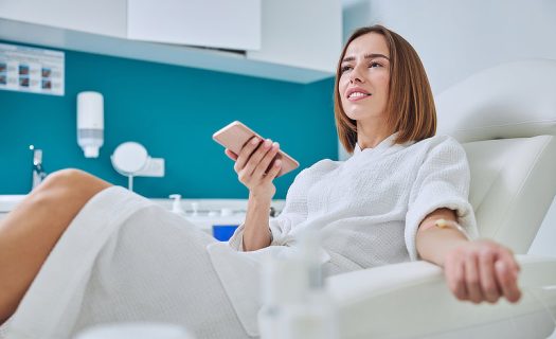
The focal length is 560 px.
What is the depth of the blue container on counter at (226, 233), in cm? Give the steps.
Edge pixels: (212, 227), (238, 227)
Physical size ≈ 12.1 cm
Size in the image = 238 - 212 = 26 px
Distance from the camera = focal length × physical size / size in the image = 560 × 12.1 / 26 = 260.6 cm
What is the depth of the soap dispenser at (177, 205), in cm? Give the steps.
Edge pixels: (174, 193), (179, 214)
Physical size ≈ 10.5 cm
Size in the image = √((179 - 174)² + (214 - 193)²) = 22 px
Distance from the camera = focal length × physical size / size in the image = 560 × 10.5 / 22 = 267.3 cm
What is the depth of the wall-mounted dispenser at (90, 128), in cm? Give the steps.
Edge pixels: (90, 91), (90, 158)
Physical size ≈ 32.6 cm
Size in the image = 158 - 91 = 67 px
Distance from the camera = focal length × physical size / size in the image = 560 × 32.6 / 67 = 272.5 cm
